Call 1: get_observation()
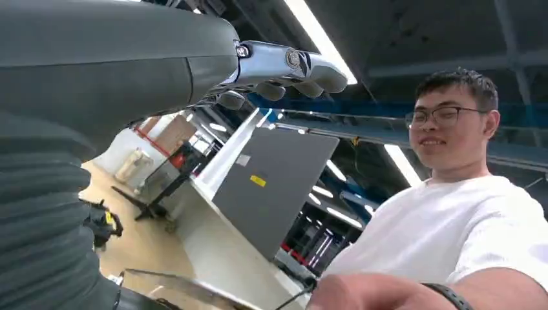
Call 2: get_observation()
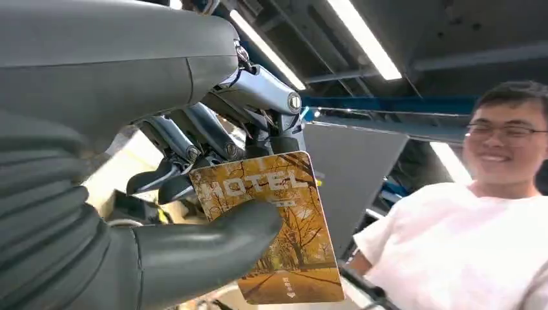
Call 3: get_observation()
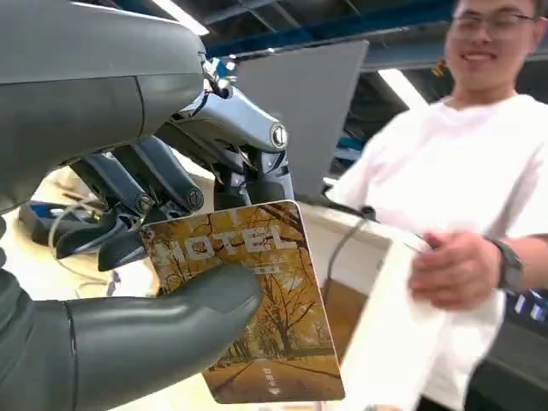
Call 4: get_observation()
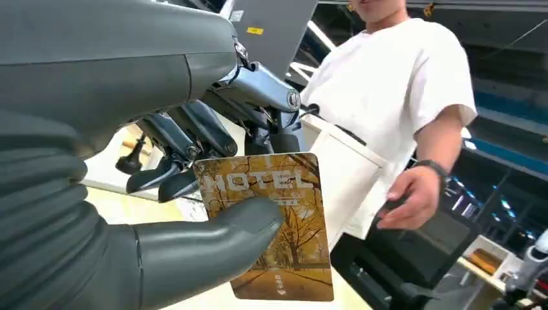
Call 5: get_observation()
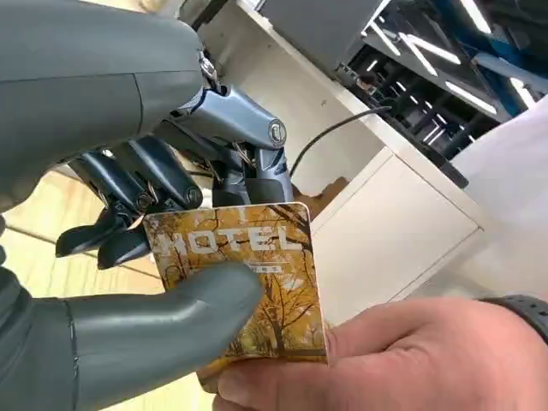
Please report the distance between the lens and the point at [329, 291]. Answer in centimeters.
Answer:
Around 45.2 cm.
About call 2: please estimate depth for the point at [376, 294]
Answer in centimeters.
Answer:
Its depth is about 43.4 cm.
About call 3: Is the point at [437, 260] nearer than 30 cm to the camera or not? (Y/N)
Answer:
N
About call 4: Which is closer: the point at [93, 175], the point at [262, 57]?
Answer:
The point at [93, 175] is nearer the lens.
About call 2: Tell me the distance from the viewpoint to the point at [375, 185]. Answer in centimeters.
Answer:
Looks like 47.3 cm.
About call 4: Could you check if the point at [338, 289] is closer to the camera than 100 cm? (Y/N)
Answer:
Y
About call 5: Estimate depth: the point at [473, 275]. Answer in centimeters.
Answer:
Around 49.0 cm.
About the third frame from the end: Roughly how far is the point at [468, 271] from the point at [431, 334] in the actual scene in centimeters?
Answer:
roughly 15.8 cm
